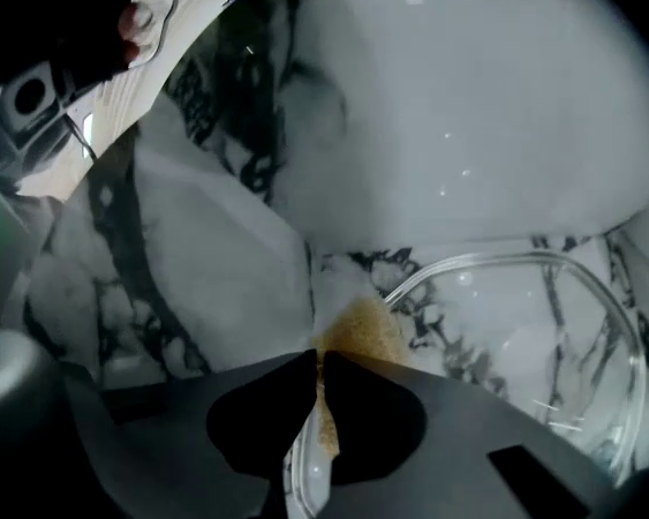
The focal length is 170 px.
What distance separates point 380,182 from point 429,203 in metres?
0.035

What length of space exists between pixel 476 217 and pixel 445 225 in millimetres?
23

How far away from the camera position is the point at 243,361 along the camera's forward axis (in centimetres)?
8.0

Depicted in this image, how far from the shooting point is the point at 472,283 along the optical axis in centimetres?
10.5

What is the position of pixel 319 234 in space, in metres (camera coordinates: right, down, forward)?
(-0.004, -0.020, 0.139)

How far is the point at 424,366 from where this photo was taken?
0.097 m

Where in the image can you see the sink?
(444, 106)

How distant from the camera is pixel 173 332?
0.053 metres

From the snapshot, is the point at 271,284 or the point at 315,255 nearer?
the point at 271,284

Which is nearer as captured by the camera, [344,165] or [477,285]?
[344,165]

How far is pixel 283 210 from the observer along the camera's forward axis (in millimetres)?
114

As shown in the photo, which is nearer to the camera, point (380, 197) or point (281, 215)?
point (380, 197)

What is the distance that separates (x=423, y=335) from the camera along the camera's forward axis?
4.19 inches

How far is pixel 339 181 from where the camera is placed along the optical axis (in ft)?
0.294

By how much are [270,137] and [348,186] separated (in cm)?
4.7

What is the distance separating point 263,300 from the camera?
0.329 ft

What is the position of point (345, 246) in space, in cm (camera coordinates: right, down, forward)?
(1.8, -1.2, 15.1)

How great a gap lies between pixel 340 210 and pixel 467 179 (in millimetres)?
77
